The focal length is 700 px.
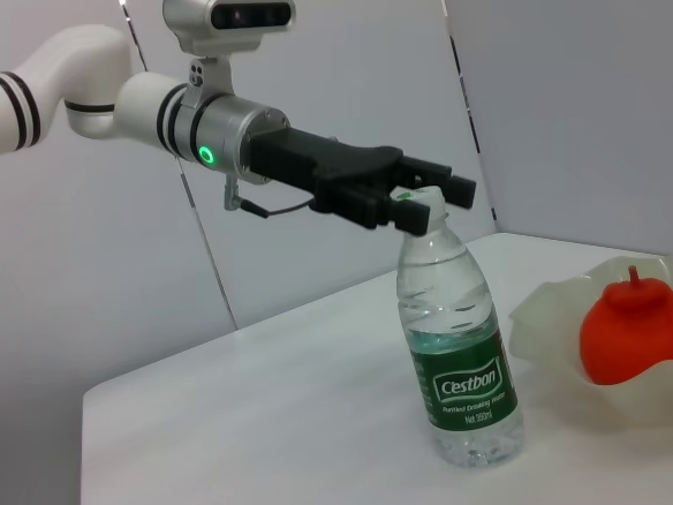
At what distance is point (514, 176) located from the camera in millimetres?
947

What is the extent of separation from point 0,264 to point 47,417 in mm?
196

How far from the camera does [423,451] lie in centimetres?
49.5

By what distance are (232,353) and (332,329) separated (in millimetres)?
124

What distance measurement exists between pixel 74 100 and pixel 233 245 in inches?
15.77

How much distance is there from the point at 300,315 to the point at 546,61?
1.413ft

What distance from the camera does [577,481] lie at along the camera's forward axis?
0.410 metres

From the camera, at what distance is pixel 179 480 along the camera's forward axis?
564mm

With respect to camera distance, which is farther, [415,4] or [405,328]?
[415,4]

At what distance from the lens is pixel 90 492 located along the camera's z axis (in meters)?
0.588

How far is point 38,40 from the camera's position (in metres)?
0.823

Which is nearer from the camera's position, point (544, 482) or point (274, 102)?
point (544, 482)

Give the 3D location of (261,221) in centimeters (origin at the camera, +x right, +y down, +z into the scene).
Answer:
(-10.1, -4.1, 93.1)

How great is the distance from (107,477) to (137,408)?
0.483 feet

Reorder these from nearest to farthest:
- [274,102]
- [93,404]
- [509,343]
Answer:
[509,343], [93,404], [274,102]

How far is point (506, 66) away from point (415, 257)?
529 mm

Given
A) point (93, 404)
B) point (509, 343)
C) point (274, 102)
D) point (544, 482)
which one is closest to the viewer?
point (544, 482)

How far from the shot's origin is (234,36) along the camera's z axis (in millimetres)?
466

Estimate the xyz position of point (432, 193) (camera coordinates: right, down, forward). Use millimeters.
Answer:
(59, -37, 427)

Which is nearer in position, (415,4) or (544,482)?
(544,482)

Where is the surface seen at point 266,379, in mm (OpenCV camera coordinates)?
(-72, 131, 720)

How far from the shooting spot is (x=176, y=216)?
2.938 feet

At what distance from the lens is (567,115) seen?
80.2 cm
